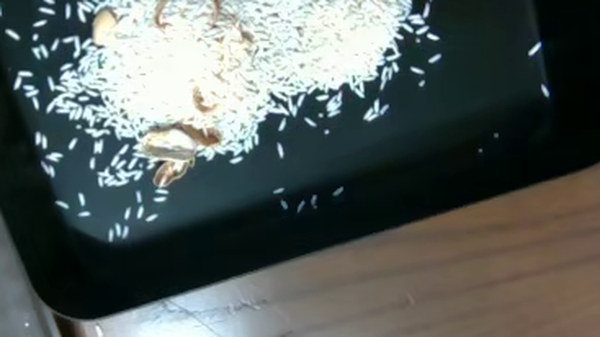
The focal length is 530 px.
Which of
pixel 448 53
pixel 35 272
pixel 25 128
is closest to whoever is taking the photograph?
pixel 35 272

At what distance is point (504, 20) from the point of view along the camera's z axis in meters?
0.27

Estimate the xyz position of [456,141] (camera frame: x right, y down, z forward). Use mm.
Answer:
(76, -13, 275)

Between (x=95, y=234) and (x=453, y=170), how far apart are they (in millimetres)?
183

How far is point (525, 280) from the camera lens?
0.964 feet

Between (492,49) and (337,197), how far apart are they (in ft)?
0.33

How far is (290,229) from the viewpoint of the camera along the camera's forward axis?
0.865 feet

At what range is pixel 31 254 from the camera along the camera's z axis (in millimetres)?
228

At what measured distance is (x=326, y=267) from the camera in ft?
0.91

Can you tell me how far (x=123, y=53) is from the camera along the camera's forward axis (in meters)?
0.25

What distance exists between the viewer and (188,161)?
258 millimetres

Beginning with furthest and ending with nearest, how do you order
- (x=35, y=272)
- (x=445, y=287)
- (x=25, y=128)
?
1. (x=445, y=287)
2. (x=25, y=128)
3. (x=35, y=272)

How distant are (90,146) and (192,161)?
0.05 meters

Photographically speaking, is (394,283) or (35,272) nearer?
(35,272)

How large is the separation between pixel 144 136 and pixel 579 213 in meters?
0.23

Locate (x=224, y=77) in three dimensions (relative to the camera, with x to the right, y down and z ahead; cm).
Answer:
(-3.6, -4.3, 25.3)

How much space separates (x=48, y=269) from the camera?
0.772 feet

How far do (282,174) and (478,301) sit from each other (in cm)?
12.8

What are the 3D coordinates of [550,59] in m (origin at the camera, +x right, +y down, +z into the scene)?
(0.118, -0.051, 0.273)

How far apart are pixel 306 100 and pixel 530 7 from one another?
0.373ft

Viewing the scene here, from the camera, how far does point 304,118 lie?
0.26m

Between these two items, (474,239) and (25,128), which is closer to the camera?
(25,128)

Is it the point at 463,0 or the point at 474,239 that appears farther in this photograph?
the point at 474,239
